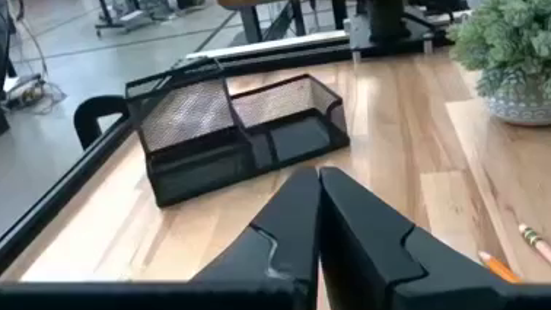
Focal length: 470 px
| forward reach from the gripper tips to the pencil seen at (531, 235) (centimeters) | 17.9 |
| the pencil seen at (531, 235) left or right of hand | right |
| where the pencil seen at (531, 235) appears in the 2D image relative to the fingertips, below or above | below |
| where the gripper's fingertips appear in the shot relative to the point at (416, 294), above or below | above |
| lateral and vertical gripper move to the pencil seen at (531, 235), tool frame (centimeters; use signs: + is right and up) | [16.1, -13.8] |
